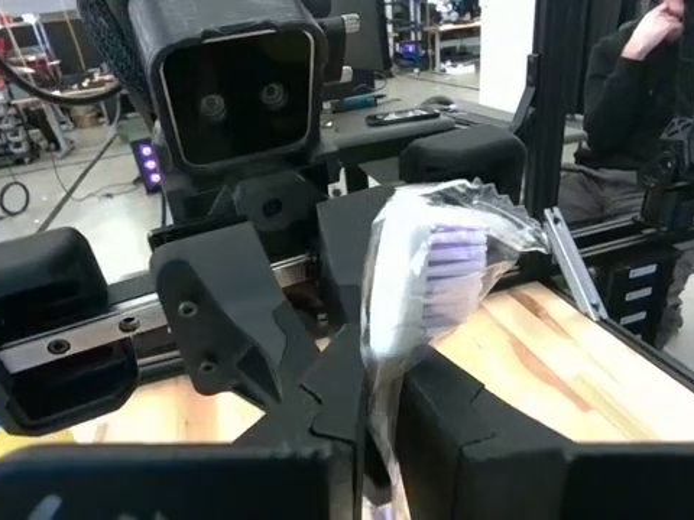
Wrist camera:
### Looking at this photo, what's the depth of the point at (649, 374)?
The point at (649, 374) sits about 492 millimeters away.

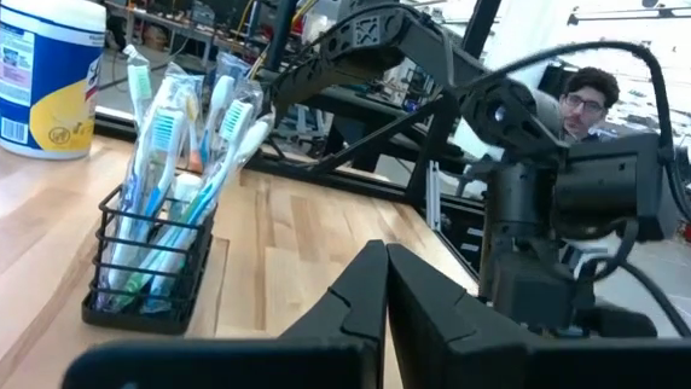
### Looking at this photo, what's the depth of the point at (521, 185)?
The point at (521, 185) sits about 305 millimeters away.

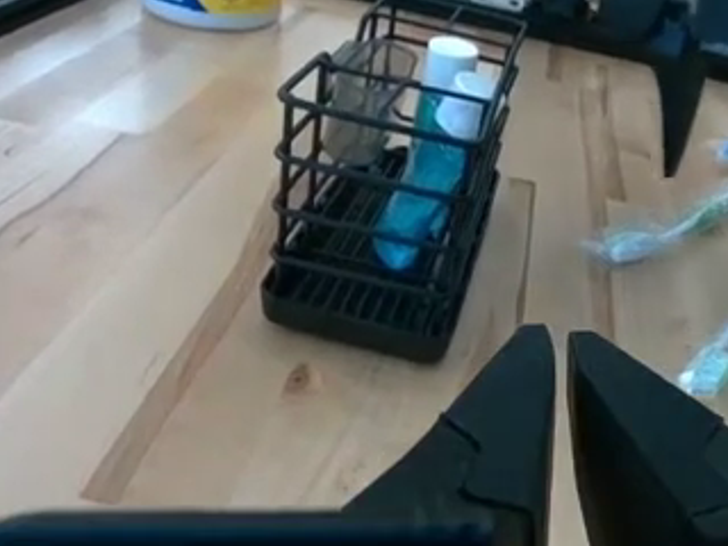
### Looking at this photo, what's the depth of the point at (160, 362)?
The point at (160, 362) sits about 275 millimeters away.

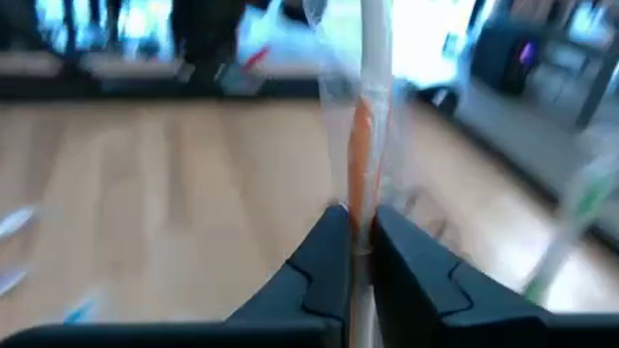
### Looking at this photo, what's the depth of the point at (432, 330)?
The point at (432, 330) sits about 64 millimeters away.

